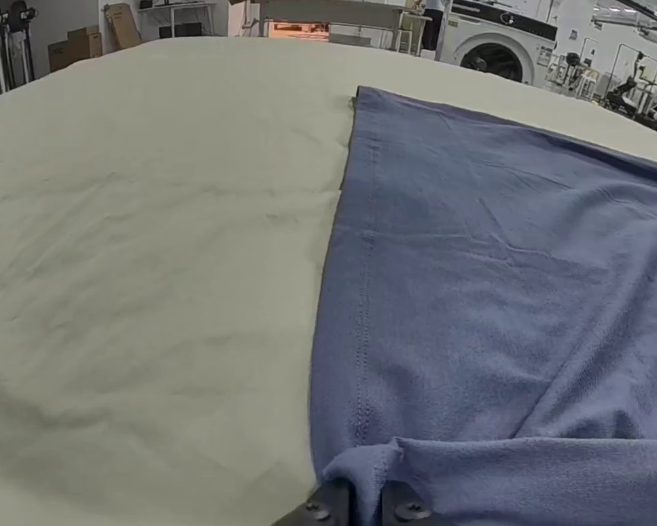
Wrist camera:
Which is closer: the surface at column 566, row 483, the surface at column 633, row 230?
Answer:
The surface at column 566, row 483.
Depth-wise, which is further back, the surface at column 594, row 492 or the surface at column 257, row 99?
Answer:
The surface at column 257, row 99.
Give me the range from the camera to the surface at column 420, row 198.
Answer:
234 millimeters.
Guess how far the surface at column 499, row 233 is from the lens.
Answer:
211 millimeters.
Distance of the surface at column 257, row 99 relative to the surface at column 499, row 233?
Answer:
306 millimeters.
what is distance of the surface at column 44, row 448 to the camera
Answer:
98 millimeters.
